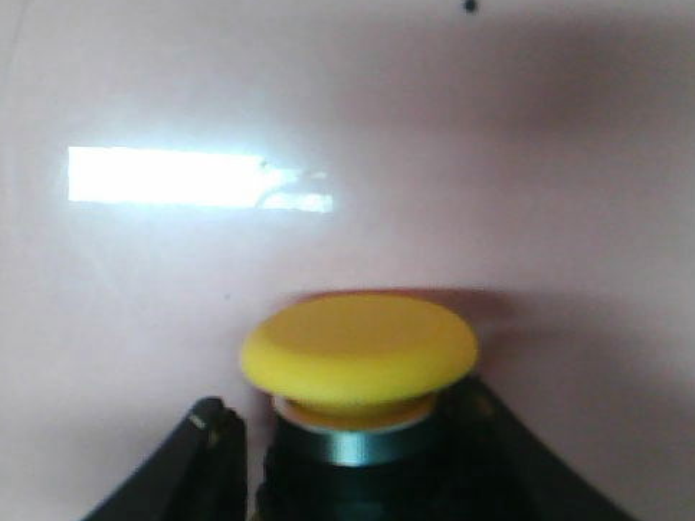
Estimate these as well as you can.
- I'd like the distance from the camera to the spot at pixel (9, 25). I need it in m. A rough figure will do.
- 0.14 metres.
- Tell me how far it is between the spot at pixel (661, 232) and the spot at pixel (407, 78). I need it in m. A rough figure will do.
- 0.06 metres.
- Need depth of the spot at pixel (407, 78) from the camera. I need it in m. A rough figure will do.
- 0.14 metres.
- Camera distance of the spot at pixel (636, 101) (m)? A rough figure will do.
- 0.13 metres.
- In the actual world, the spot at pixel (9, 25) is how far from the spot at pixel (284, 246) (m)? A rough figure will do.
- 0.07 metres.
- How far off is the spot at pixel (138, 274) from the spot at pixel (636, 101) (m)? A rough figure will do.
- 0.10 metres.
